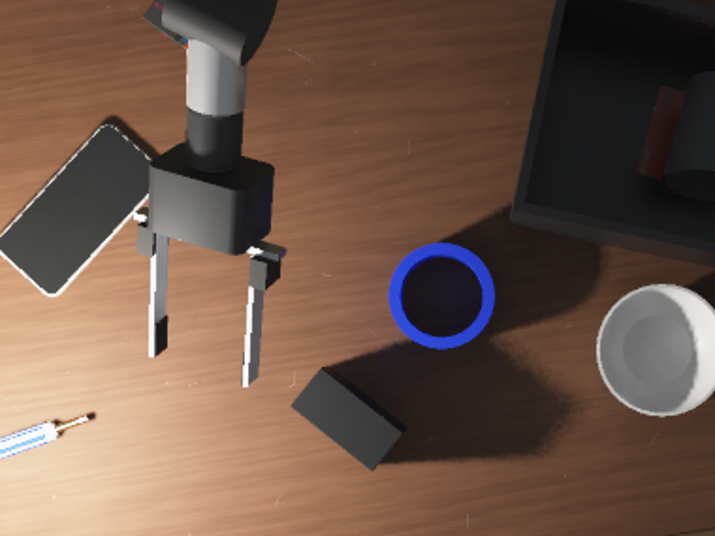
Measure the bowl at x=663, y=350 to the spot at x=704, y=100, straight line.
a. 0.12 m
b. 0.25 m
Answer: b.
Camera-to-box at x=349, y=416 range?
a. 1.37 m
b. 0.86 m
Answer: a.
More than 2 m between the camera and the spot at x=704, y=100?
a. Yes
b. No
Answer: b.
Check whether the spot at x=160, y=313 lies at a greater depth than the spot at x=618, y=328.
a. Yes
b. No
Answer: b.
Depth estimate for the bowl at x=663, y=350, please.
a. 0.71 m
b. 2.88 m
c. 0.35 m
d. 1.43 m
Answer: d.
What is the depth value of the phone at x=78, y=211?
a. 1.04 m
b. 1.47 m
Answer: b.
